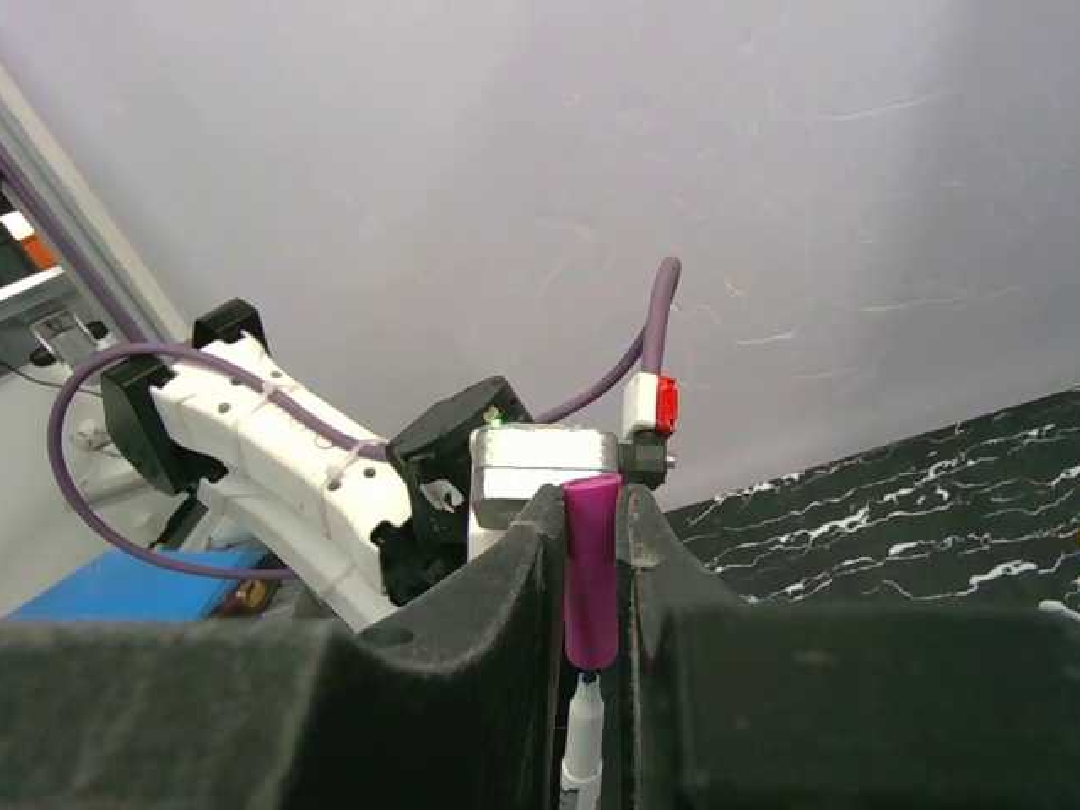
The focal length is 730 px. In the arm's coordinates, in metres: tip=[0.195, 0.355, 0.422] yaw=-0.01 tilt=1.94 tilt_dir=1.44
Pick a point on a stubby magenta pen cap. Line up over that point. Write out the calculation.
Stubby magenta pen cap: pixel (591, 493)
Going straight down, the gripper lands: below the picture
Offset right in the picture ≈ 0.003 m
Offset up in the picture ≈ -0.011 m (measured in the arm's xy plane; from this camera angle, the point appears above the landing spot)
Picture right, in the arm's axes = (cos(yaw), sin(yaw)) = (cos(-0.01), sin(-0.01)) = (1.000, -0.010)
Picture up, in the arm's axes = (-sin(yaw), cos(yaw)) = (0.010, 1.000)
Move = offset right × picture right + offset up × picture up = 0.003 × (1.000, -0.010) + (-0.011) × (0.010, 1.000) = (0.003, -0.011) m
New position = tip + move = (0.195, 0.355) + (0.003, -0.011) = (0.198, 0.344) m
Length of the move = √(0.003² + (-0.011)²) = 0.011 m
Lined up to begin with (within 0.02 m)? 0.011 < 0.02, so yes
